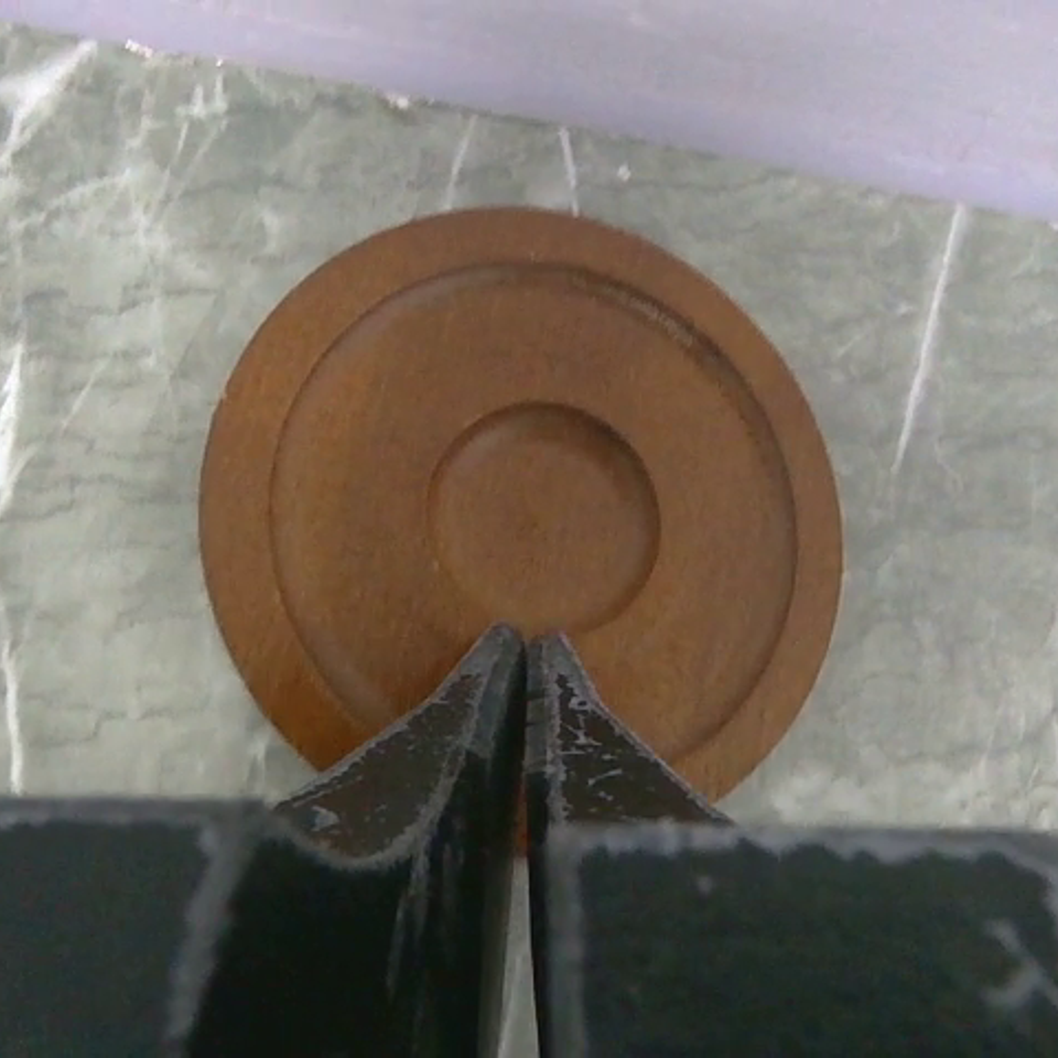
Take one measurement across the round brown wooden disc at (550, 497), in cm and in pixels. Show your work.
Physical span ≈ 10.7 cm
Endpoints: (203, 470), (838, 520)
Span in pixels = √((838 - 203)² + (520 - 470)²) = 637 px
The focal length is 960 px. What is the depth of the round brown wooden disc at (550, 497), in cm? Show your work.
Distance = focal length × physical span / span in pixels = 960 × 10.7 / 637 = 16.1 cm
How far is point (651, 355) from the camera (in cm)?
16.5
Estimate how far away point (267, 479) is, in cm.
14.5
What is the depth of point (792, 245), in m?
0.192
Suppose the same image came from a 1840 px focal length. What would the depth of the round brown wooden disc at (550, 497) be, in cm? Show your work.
Distance = focal length × physical span / span in pixels = 1840 × 10.7 / 637 = 30.9 cm
